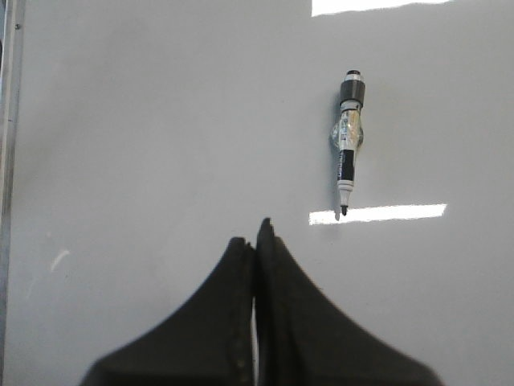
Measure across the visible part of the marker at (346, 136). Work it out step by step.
Physical size ≈ 13.5 cm
Opposite edges: (343, 214), (350, 71)
Size in pixels = √((350 - 343)² + (214 - 71)²) = 143 px
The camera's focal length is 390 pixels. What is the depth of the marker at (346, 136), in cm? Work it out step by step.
Depth = focal length · physical size / size in pixels = 390 · 13.5 / 143 = 36.8 cm
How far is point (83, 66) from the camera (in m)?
0.42
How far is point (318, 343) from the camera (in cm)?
6.6
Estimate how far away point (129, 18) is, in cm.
42.7
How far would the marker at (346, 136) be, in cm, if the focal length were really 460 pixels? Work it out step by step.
Depth = focal length · physical size / size in pixels = 460 · 13.5 / 143 = 43.4 cm
